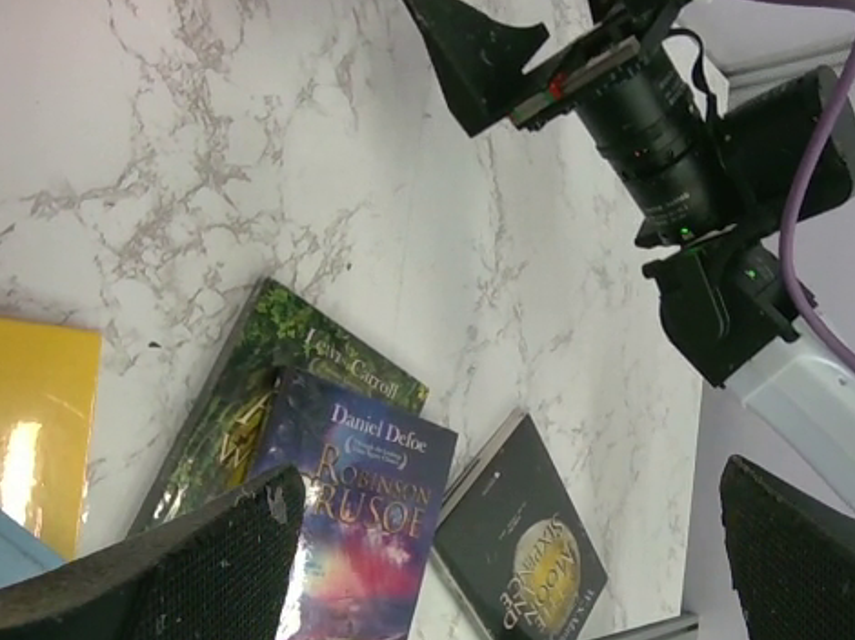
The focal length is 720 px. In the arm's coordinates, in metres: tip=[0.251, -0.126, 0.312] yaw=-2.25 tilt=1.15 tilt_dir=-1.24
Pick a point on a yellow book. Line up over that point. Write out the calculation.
Yellow book: pixel (10, 384)
Spot straight below the gripper: (45, 429)
Error right in the image ≈ -0.015 m
Error up in the image ≈ 0.021 m
Image right, in the arm's axes = (cos(yaw), sin(yaw)) = (cos(-2.25), sin(-2.25)) = (-0.628, -0.778)
Image up, in the arm's axes = (-sin(yaw), cos(yaw)) = (0.778, -0.628)
Move = error right × image right + error up × image up = -0.015 × (-0.628, -0.778) + 0.021 × (0.778, -0.628) = (0.026, -0.002) m
Target = tip + move = (0.251, -0.126) + (0.026, -0.002) = (0.277, -0.128) m
Distance to move = √(0.026² + (-0.002)²) = 0.026 m
Already lined up (within 0.02 m)? 0.026 ≥ 0.02, so no
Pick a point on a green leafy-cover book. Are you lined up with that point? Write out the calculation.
Green leafy-cover book: pixel (281, 330)
Spot straight below the gripper: (45, 429)
Error right in the image ≈ 0.125 m
Error up in the image ≈ 0.055 m
Image right, in the arm's axes = (cos(yaw), sin(yaw)) = (cos(-2.25), sin(-2.25)) = (-0.628, -0.778)
Image up, in the arm's axes = (-sin(yaw), cos(yaw)) = (0.778, -0.628)
Move = error right × image right + error up × image up = 0.125 × (-0.628, -0.778) + 0.055 × (0.778, -0.628) = (-0.036, -0.132) m
Target = tip + move = (0.251, -0.126) + (-0.036, -0.132) = (0.215, -0.258) m
Distance to move = √((-0.036)² + (-0.132)²) = 0.137 m
Lined up (within 0.02 m)? 0.137 ≥ 0.02, so no
